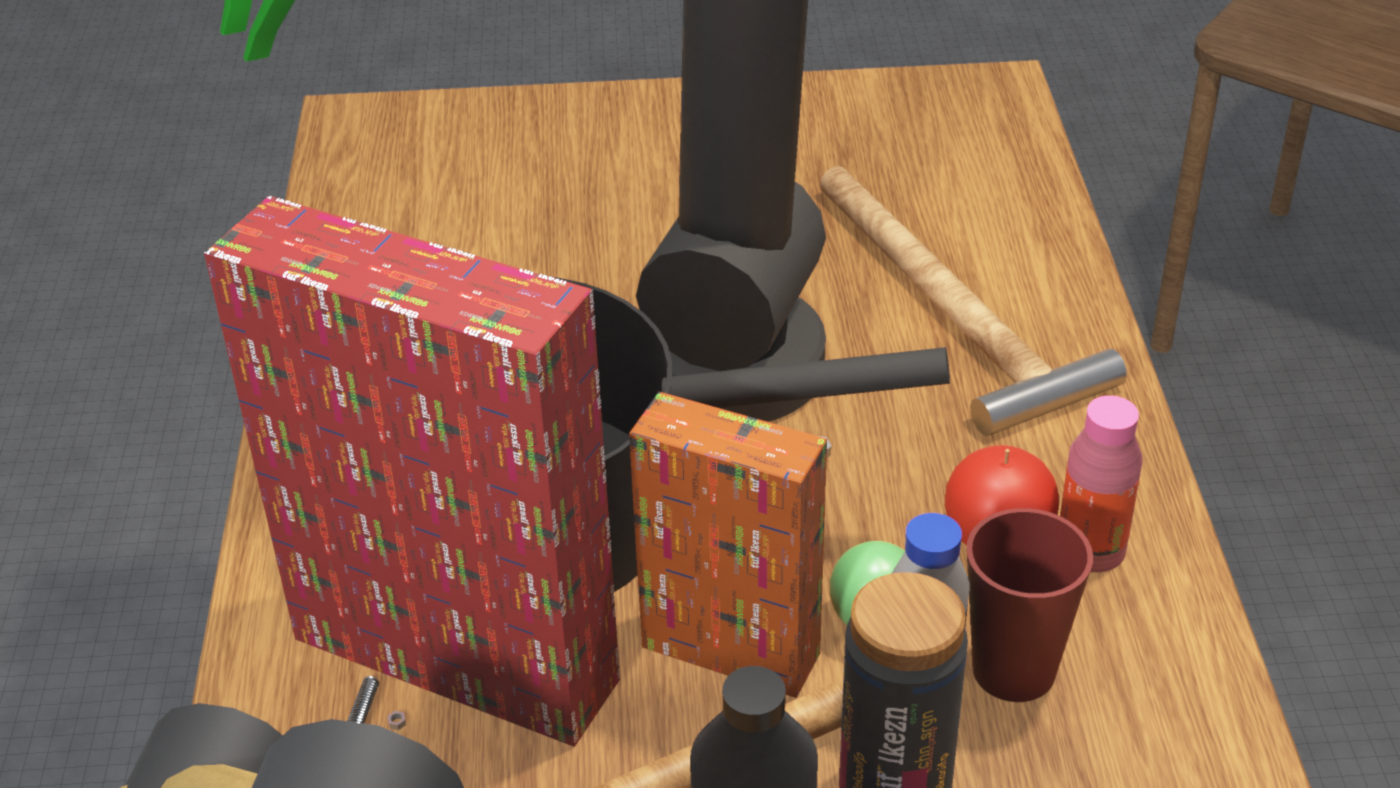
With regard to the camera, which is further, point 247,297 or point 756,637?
point 756,637

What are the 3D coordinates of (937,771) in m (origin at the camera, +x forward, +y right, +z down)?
(1.006, 0.126, 0.200)

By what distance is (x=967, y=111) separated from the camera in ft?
5.210

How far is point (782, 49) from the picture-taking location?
113.4cm

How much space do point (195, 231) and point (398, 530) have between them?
6.099 feet

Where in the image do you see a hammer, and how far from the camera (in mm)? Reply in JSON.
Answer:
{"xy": [977, 322], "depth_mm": 1339}

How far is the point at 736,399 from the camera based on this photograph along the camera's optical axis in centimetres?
114.6

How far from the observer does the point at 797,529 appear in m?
1.022

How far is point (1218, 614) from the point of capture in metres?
1.156

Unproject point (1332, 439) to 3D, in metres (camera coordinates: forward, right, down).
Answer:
(2.389, 0.794, 0.057)

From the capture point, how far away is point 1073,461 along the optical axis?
114.5 centimetres

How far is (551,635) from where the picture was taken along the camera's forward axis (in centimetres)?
103.1

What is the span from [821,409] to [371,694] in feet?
1.235

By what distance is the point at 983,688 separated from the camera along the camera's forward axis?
1.114 meters

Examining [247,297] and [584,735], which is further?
[584,735]

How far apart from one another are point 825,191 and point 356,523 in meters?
0.568

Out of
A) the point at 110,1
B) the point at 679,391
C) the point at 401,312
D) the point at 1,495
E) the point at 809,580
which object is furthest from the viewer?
the point at 110,1

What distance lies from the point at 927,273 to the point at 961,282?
0.086 ft
